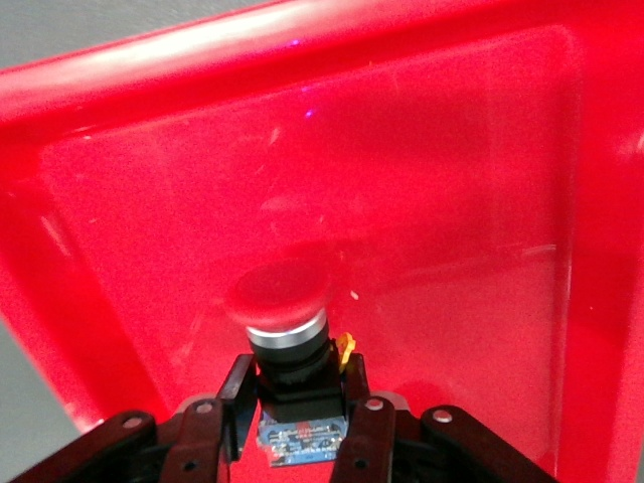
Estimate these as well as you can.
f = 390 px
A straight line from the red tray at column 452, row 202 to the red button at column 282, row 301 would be nine centimetres long.
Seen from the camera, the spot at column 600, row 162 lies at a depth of fifteen centimetres.
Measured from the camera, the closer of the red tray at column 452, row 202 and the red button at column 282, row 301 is the red button.
